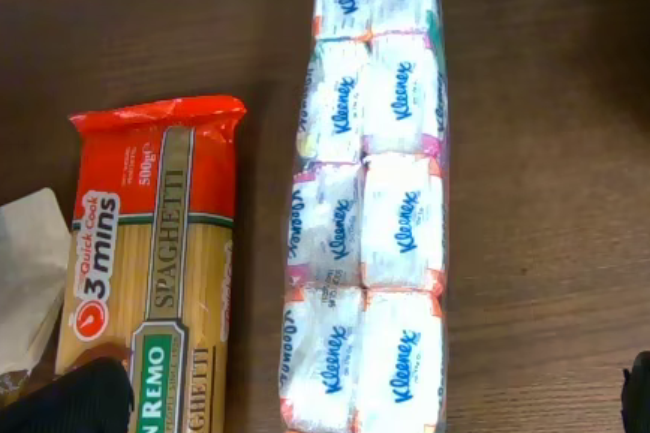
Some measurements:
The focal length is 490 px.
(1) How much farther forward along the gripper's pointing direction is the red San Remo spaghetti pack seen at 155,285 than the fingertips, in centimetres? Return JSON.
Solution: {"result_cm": 12}
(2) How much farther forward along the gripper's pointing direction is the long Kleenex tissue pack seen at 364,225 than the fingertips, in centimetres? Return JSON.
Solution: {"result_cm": 10}
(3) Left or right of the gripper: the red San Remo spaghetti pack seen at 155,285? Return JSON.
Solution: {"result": "left"}
